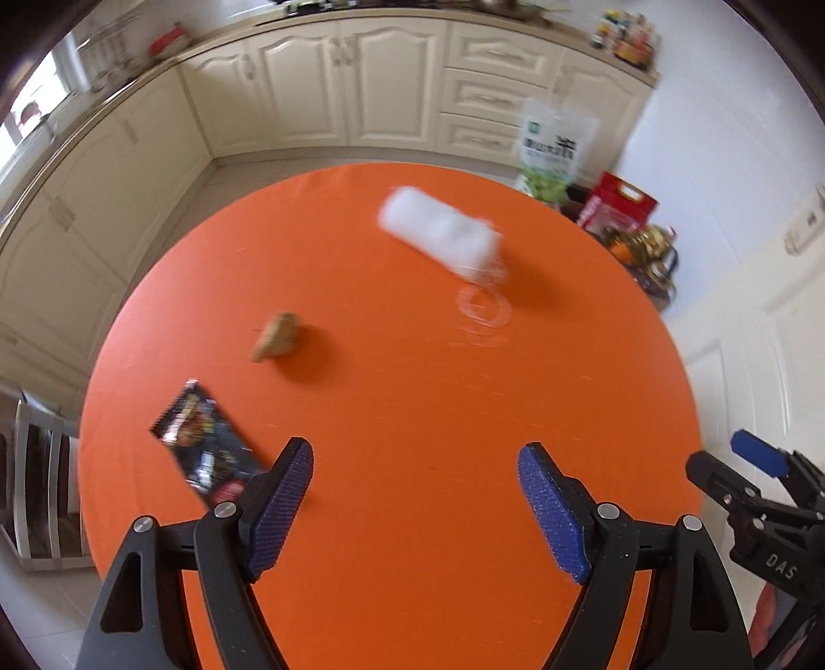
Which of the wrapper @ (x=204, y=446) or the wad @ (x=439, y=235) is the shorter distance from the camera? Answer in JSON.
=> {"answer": "wrapper"}
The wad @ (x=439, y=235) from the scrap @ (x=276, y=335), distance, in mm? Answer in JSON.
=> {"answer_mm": 141}
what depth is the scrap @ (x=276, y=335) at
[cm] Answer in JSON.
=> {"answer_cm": 20.5}
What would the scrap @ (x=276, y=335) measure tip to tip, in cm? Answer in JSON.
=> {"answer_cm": 3.6}
